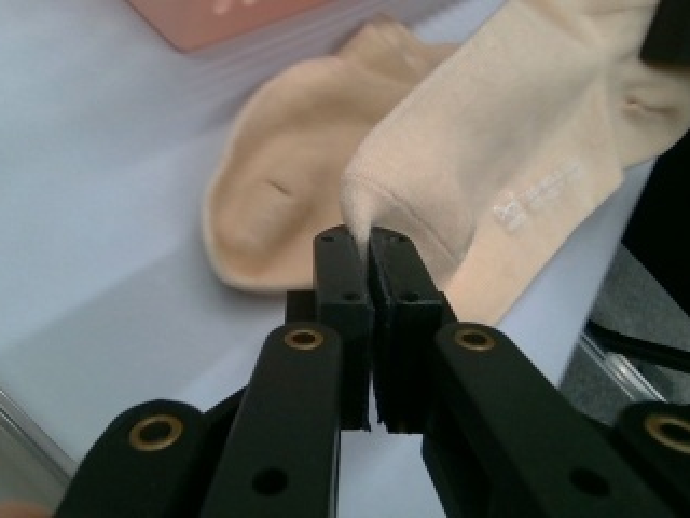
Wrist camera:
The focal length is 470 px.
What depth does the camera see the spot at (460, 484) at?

6.9 centimetres

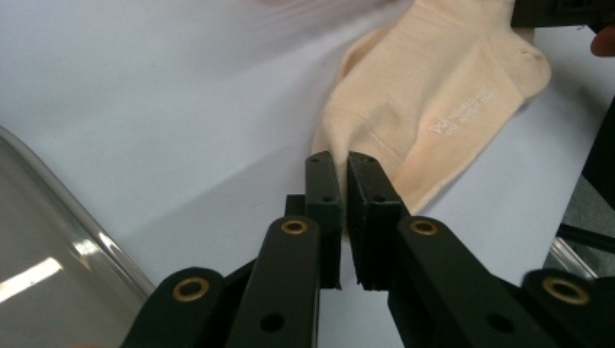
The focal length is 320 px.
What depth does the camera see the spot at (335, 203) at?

7.7 centimetres

